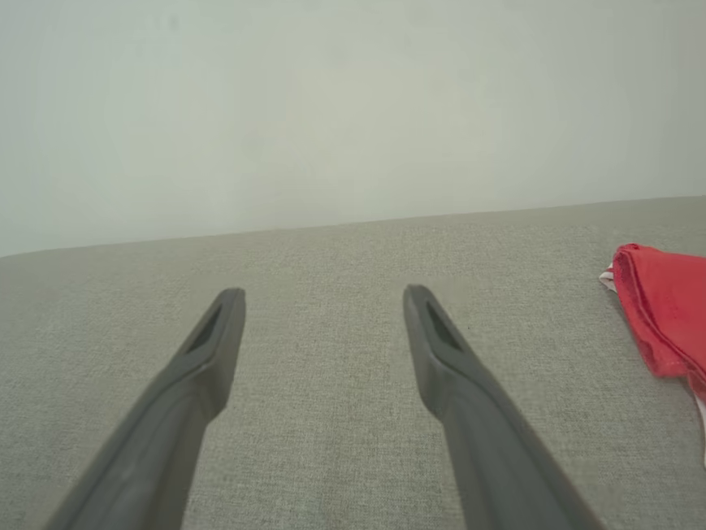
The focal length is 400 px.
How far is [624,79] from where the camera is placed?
1.572 feet

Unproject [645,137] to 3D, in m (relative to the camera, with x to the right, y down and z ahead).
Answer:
(0.364, -0.158, 0.506)

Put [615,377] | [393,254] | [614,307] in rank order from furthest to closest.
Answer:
[393,254] > [614,307] > [615,377]

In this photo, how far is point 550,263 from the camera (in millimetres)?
323

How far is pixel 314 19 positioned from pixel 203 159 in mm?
250

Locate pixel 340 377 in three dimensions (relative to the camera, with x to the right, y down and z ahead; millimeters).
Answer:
(-8, 71, 247)

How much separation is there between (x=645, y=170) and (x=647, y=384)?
0.420 metres

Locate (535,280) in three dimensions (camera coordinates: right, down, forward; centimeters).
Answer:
(14.0, 1.2, 30.7)

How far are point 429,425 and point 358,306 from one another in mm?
114

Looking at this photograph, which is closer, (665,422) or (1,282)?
(665,422)

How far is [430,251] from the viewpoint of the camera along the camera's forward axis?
364 millimetres

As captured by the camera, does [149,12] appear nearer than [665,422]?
No

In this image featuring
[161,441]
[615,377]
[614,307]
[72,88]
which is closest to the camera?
[161,441]

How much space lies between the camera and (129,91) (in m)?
0.566

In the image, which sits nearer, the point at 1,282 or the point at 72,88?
the point at 1,282

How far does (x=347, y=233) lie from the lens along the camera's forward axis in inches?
16.91

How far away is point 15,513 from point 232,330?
228mm

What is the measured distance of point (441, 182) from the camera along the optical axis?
571 millimetres

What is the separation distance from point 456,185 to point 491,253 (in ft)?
0.807

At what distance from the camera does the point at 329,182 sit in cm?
59.4

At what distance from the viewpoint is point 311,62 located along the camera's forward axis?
1.699ft

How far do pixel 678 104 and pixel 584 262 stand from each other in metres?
0.323

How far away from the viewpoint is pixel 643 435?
19.3 centimetres
